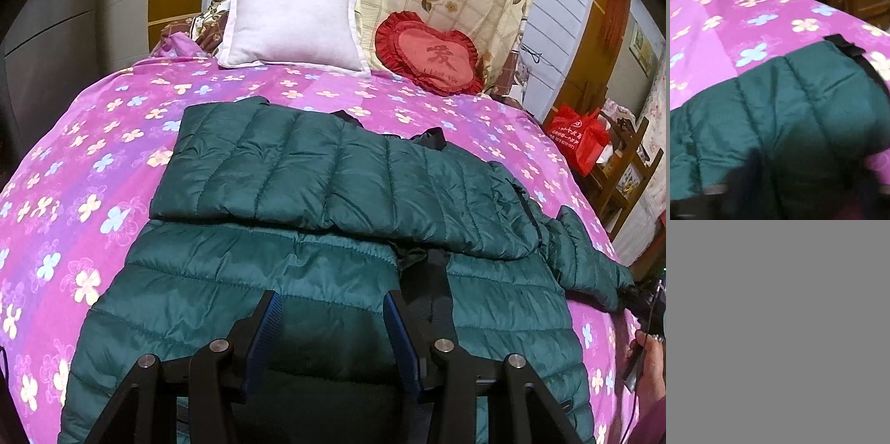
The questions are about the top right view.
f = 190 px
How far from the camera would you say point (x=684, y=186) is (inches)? 4.3 inches.
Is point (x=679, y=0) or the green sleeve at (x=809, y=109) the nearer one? The green sleeve at (x=809, y=109).
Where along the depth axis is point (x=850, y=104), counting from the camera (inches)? 4.5 inches.
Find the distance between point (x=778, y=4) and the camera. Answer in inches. 11.9 inches.
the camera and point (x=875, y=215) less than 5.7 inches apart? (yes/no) Yes.
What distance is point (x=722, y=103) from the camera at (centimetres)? 14.2 centimetres.
